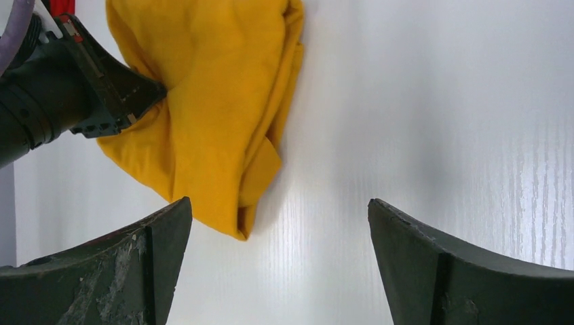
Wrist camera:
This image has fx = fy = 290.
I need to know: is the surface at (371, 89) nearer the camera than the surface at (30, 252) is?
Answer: Yes
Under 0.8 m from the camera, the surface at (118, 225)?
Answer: Yes
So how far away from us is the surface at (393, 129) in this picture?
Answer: 0.223 m
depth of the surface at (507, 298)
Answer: 0.057 m
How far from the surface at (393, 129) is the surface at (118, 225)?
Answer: 0.389 m
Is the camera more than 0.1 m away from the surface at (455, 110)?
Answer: Yes
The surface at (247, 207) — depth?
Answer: 0.275 m
